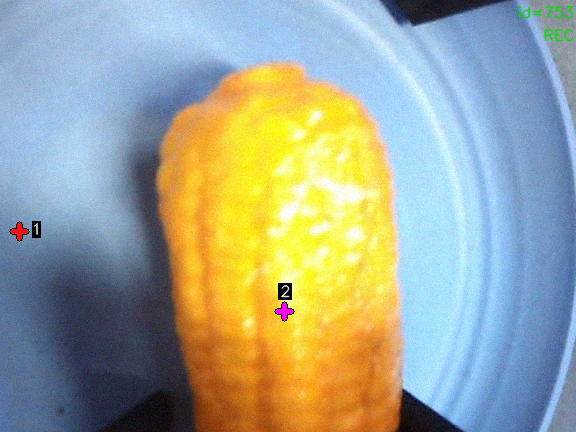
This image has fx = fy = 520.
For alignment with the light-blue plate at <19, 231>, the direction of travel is left.
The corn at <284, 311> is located 1.7 in from the end effector's fingertips.
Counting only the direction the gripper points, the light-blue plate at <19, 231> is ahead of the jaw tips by 0.2 in.
